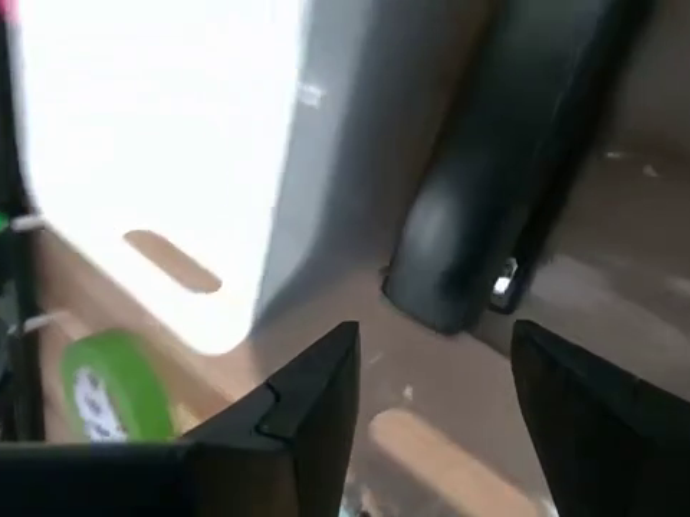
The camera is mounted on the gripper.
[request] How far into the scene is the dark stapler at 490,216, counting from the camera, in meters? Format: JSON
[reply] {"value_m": 0.122}
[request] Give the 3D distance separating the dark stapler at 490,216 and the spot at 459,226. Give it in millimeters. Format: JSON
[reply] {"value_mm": 9}
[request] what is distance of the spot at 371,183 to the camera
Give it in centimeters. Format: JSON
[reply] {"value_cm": 15.4}
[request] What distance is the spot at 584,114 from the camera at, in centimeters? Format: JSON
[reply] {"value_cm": 14.0}
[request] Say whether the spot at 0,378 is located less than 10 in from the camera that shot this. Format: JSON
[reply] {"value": false}
